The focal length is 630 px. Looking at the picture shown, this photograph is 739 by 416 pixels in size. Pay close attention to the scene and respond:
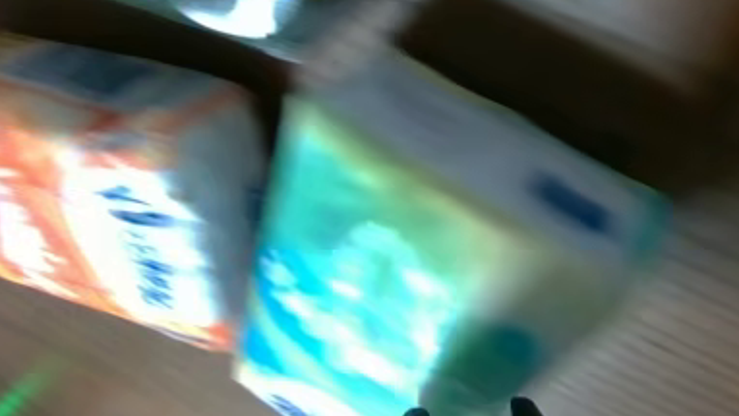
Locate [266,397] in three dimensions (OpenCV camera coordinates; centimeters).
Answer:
(-1.9, 3.5, 11.9)

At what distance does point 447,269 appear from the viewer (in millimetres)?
82

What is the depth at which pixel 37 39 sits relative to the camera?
0.447ft

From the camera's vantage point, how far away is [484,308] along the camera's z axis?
8.1 centimetres

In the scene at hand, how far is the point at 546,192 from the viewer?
81mm

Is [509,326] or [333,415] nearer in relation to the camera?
[509,326]

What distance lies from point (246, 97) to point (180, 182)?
0.85 inches

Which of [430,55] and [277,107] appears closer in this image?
[430,55]

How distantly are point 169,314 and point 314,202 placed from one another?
0.171ft

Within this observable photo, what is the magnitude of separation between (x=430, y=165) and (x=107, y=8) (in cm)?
8.3

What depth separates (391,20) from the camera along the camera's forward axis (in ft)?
0.331

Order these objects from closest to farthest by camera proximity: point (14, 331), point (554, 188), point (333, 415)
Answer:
point (554, 188)
point (333, 415)
point (14, 331)

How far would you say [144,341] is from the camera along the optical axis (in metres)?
0.205

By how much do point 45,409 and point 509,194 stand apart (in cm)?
27.2

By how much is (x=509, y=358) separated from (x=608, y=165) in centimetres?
3.5

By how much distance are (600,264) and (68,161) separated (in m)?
0.087

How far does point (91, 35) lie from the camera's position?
13.6 cm

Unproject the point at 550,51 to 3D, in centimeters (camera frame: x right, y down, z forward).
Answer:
(2.7, -2.3, 9.1)

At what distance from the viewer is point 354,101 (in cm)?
8.6

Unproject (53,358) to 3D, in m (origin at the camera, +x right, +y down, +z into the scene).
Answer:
(-0.116, 0.056, 0.247)

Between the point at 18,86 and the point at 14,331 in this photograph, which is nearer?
the point at 18,86

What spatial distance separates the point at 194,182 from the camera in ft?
0.355

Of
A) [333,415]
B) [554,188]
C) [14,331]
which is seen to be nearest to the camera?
[554,188]
